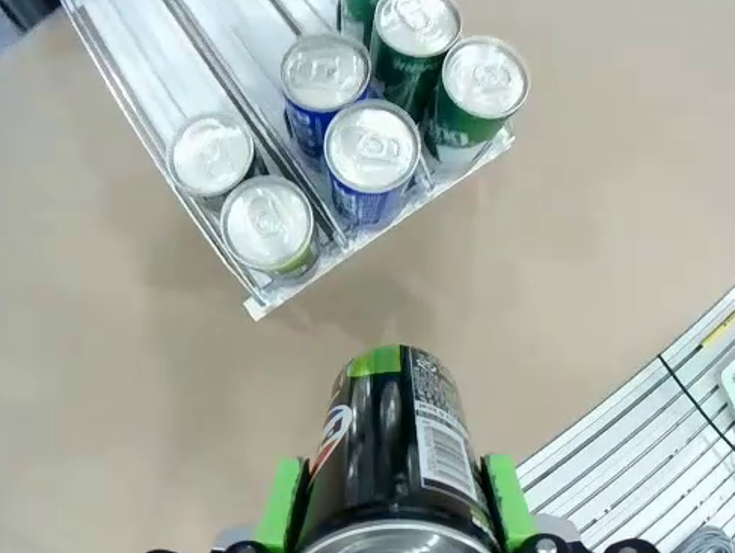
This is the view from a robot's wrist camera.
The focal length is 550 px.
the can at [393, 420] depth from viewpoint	14.0 centimetres
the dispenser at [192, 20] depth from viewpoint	43.3 centimetres
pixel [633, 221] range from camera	43.9 centimetres
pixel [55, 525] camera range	39.4 centimetres
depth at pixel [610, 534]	54.6 centimetres
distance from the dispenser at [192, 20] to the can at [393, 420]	42.9 centimetres
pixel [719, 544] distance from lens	53.5 centimetres
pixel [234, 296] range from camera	42.0 centimetres
